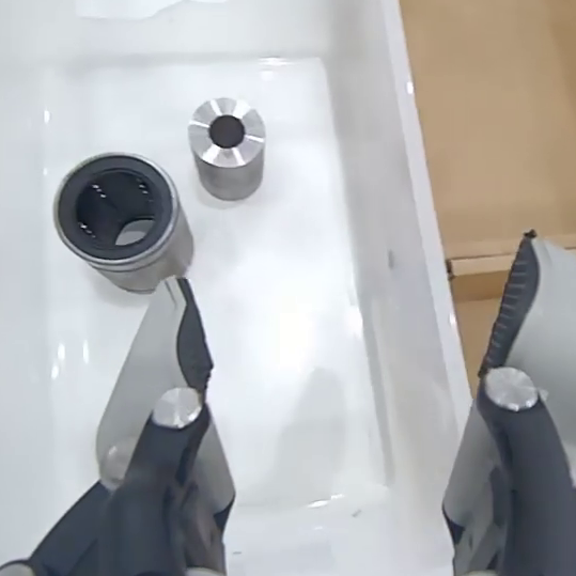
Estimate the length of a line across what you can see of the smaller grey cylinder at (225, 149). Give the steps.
Physical size ≈ 3.5 cm
Opposite edges: (191, 149), (264, 149)
Size in pixels = 264 - 191 = 73 px
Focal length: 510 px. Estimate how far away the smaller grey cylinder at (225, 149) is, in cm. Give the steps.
Distance = focal length · physical size / size in pixels = 510 · 3.5 / 73 = 24.5 cm
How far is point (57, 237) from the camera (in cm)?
27.3
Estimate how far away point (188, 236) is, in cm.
27.2
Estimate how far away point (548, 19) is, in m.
0.365
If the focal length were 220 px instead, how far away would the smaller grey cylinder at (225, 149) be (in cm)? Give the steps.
Distance = focal length · physical size / size in pixels = 220 · 3.5 / 73 = 10.5 cm
